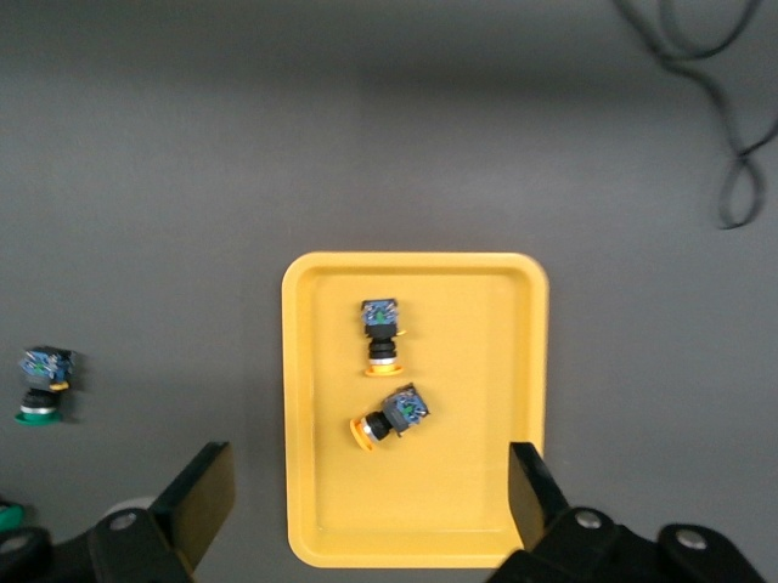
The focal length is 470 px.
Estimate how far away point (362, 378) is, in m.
0.52
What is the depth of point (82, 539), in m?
0.11
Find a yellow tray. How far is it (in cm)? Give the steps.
Location: (419, 501)
Edges: (286, 409), (543, 409)
Apparent size = 543 - 286 = 257 px
True size ≈ 27.3 cm
Distance = focal length * true size / apparent size = 470 * 27.3 / 257 = 49.9 cm
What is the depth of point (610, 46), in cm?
48.9
